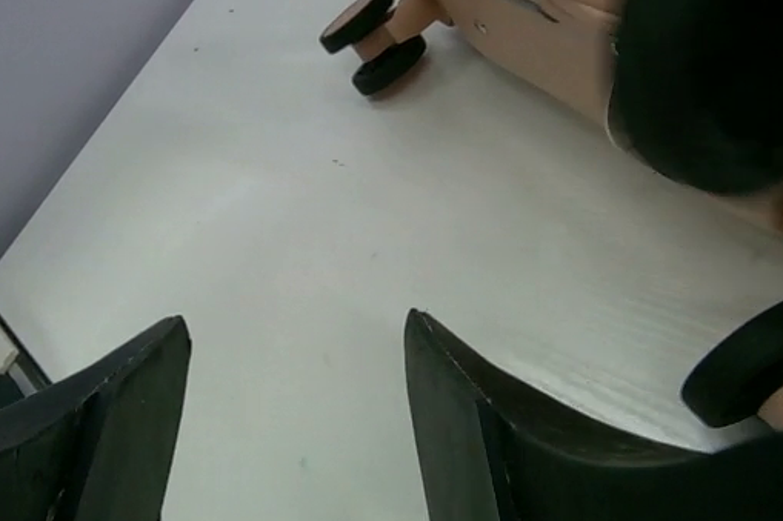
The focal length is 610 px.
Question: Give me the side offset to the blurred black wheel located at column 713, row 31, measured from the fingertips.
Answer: 0.093 meters right, roughly.

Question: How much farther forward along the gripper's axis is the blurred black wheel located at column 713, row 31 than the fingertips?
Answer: About 0.041 meters along the axis.

